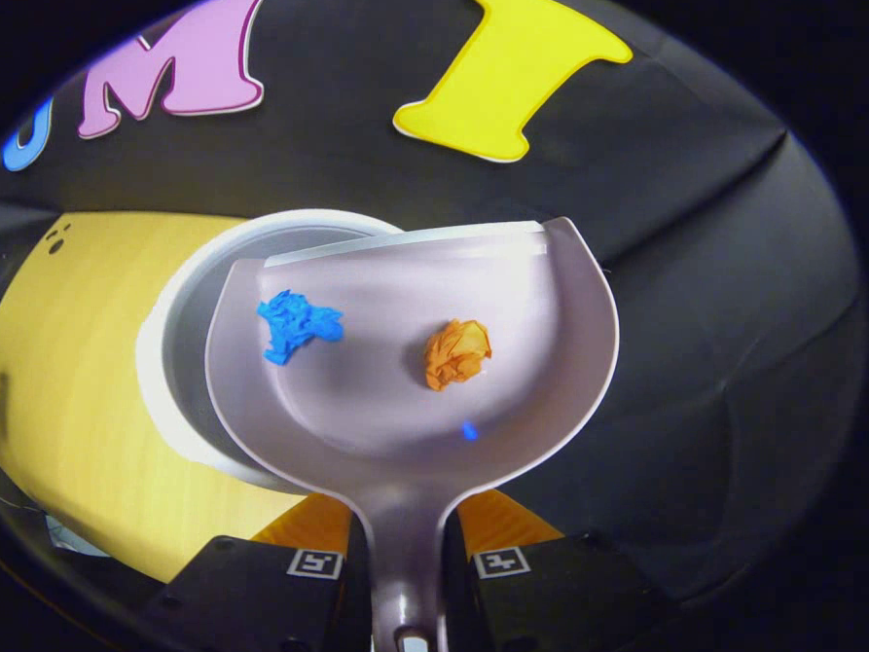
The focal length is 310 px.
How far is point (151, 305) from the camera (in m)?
0.353
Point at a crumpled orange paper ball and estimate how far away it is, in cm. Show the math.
Position in the image: (457, 352)
Opposite edges: (425, 364), (488, 339)
Apparent size = √((488 − 425)² + (364 − 339)²) = 68 px
True size ≈ 3.5 cm
Distance = focal length × true size / apparent size = 310 × 3.5 / 68 = 16.0 cm
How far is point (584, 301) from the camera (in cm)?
14.1
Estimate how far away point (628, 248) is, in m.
0.378
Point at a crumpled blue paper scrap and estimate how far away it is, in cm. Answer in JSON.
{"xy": [295, 325], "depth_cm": 17.0}
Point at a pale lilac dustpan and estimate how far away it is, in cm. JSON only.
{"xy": [363, 407], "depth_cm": 15.8}
